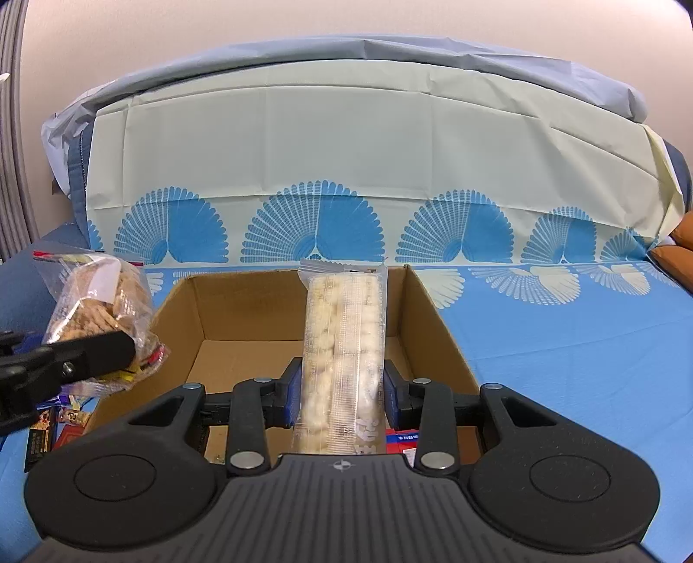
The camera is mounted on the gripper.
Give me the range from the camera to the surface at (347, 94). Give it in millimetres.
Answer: 544 millimetres
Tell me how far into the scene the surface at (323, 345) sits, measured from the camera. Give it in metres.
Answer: 0.133 metres
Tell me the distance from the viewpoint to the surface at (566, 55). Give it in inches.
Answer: 23.4 inches
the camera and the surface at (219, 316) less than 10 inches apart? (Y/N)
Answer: N
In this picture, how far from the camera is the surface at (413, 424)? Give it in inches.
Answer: 3.7 inches
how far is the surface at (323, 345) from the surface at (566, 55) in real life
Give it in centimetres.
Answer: 109.3 centimetres
